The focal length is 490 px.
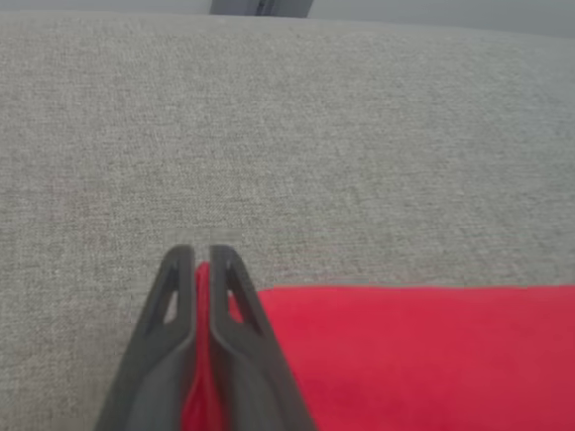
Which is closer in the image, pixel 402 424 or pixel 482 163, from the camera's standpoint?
pixel 402 424

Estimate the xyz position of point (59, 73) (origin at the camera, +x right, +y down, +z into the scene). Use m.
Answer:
(-0.095, -0.060, 0.192)

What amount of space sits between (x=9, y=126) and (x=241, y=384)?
0.481 ft

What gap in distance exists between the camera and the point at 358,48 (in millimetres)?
273

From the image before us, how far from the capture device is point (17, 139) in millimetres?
164

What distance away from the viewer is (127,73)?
0.203 metres

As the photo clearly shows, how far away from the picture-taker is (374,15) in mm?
613

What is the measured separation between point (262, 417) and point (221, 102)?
0.530ft

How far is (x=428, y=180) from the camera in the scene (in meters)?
0.211

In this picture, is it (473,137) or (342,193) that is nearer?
(342,193)

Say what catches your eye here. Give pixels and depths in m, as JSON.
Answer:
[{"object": "jersey", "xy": [517, 402], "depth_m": 0.154}]

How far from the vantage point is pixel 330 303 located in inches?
6.20

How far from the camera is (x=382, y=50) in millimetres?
278

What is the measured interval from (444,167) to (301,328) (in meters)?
0.109

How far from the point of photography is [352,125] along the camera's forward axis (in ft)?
0.725

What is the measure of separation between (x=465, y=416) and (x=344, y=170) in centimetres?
9.7

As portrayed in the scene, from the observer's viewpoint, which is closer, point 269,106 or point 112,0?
point 269,106

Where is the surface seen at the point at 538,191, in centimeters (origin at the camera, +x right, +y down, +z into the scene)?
(10.7, -1.0, 22.7)
